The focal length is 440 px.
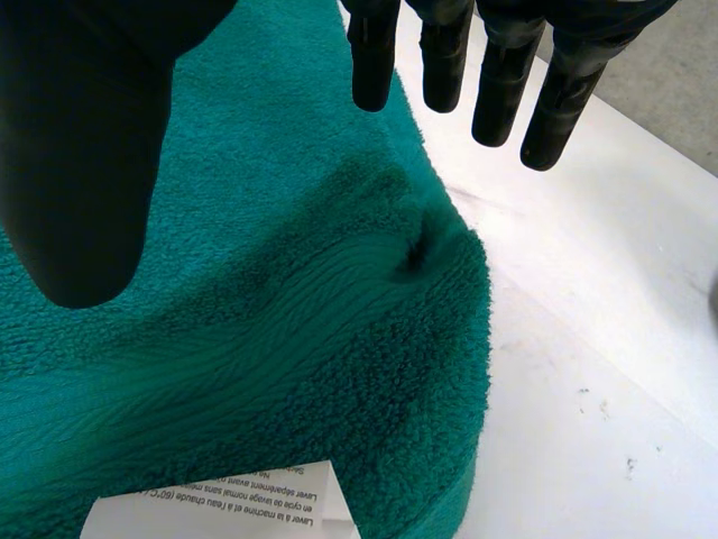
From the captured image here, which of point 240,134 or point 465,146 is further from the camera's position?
point 465,146

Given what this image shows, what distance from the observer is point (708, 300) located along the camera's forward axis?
32.5cm

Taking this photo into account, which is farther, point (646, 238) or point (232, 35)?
point (646, 238)

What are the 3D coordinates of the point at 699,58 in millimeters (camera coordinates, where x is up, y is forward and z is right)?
(268, 568, 446)

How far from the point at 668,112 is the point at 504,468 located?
2.134ft

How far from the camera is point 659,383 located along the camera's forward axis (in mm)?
237

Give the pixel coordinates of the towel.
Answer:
(282,326)

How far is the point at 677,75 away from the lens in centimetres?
58.8

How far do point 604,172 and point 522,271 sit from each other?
0.238m

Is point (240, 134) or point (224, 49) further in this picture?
point (224, 49)

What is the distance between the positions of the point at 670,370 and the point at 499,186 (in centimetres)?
15.4

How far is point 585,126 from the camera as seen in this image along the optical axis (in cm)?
50.6

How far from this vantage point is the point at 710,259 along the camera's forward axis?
37.9cm

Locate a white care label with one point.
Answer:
[226,511]

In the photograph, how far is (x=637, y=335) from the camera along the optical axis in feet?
0.853

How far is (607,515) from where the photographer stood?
17.0cm

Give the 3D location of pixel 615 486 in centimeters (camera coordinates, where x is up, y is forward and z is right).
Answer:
(-9.2, 18.1, 10.8)

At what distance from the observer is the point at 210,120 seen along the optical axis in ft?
0.765

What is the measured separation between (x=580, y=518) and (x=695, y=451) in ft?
0.303
